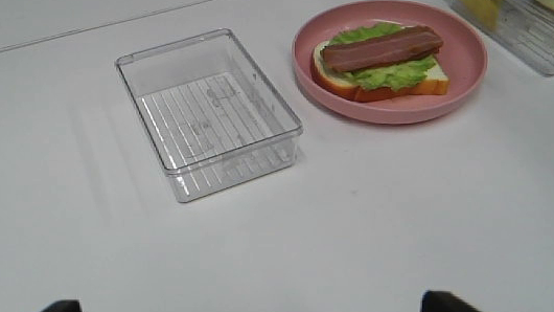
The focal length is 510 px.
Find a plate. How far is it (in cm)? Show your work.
Position in the image: (462, 57)
Opposite edges: (293, 62), (486, 62)
Apparent size = 486 − 293 = 193 px
True size ≈ 20.4 cm
Depth = focal length × true size ÷ apparent size = 510 × 20.4 ÷ 193 = 53.9 cm
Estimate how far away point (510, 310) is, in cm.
38.9
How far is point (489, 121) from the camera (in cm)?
53.1
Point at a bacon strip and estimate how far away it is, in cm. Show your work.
Position in the image: (413, 43)
Opposite edges: (324, 61), (441, 37)
Apparent size = √((441 − 324)² + (61 − 37)²) = 119 px
True size ≈ 13.3 cm
Depth = focal length × true size ÷ apparent size = 510 × 13.3 ÷ 119 = 57.0 cm
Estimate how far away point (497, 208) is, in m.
0.455
